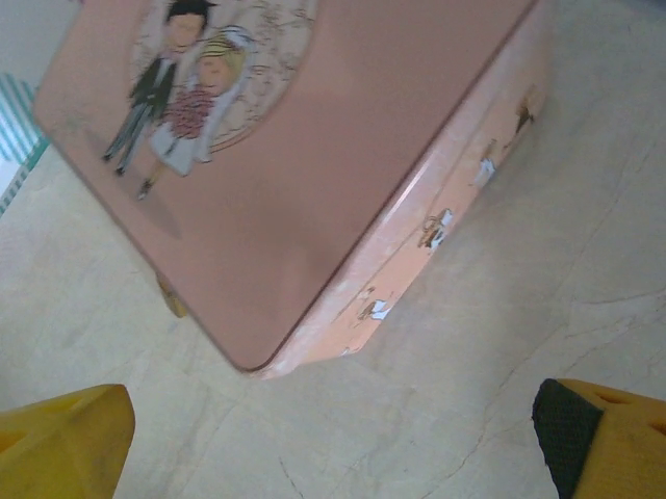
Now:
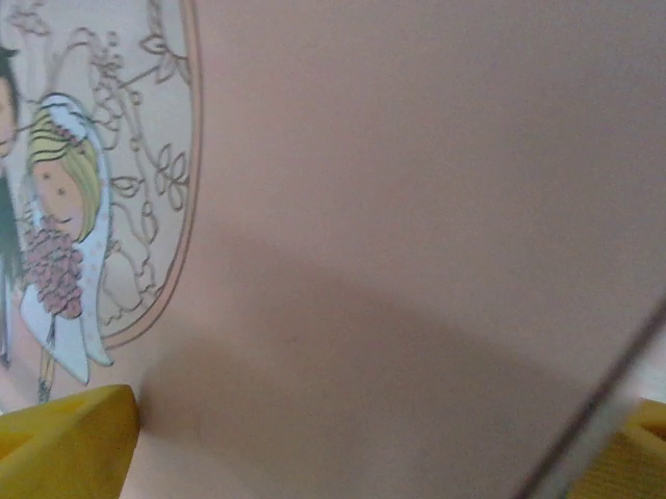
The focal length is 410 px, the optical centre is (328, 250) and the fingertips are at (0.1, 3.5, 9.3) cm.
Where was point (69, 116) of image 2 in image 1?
[236, 36]
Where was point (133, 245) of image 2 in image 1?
[251, 97]
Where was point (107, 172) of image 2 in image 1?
[250, 62]
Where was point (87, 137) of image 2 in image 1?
[244, 46]
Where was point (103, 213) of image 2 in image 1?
[239, 82]
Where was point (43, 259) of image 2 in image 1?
[183, 107]
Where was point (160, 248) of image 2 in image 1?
[267, 98]
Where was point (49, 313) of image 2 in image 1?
[173, 137]
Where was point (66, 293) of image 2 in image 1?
[192, 125]
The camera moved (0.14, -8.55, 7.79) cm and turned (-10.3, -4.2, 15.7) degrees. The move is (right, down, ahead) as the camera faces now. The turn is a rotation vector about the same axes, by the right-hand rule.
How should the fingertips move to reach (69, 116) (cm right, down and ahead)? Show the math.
In image 1: (236, 36)
Lens distortion: small
With the camera's turn undone = (236, 36) rotated by (10.3, 4.2, -15.7) degrees = (189, -28)
Shift in y = -28 - 116 = -144 px
Pixels from centre = -28 - 250 = -278 px
Depth = (focal length * move down - pixels from centre * move ahead) / shift = (410 * (-8.55) - (-278) * 7.79) / (-144) = (-3505.5 - (-2165.62)) / (-144) = -1339.88 / (-144) = 9.3 cm
Right of the camera = (x - centre x) * depth / focal length = (69 - 328) * 9.3 / 410 = -5.9 cm
Down from the camera = (y - centre y) * depth / focal length = (116 - 250) * 9.3 / 410 = -3.0 cm
From the fingertips = (right, down, depth) - fingertips = (-5.9, -3.0, 9.3) - (0.1, 3.5, 9.3) = (-6.0, -6.5, 0.0) cm
Between the fingers? no
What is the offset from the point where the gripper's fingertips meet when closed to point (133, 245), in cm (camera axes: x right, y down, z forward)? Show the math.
In image 1: (251, 97)
Lens distortion: small
With the camera's turn undone = (251, 97) rotated by (10.3, 4.2, -15.7) degrees = (225, 35)
Shift in y = 35 - 245 = -210 px
Pixels from centre = 35 - 250 = -215 px
Depth = (focal length * move down - pixels from centre * move ahead) / shift = (410 * (-8.55) - (-215) * 7.79) / (-210) = (-3505.5 - (-1674.85)) / (-210) = -1830.65 / (-210) = 8.7 cm
Right of the camera = (x - centre x) * depth / focal length = (133 - 328) * 8.7 / 410 = -4.1 cm
Down from the camera = (y - centre y) * depth / focal length = (245 - 250) * 8.7 / 410 = -0.1 cm
From the fingertips = (right, down, depth) - fingertips = (-4.1, -0.1, 8.7) - (0.1, 3.5, 9.3) = (-4.2, -3.6, -0.6) cm
Between the fingers? no
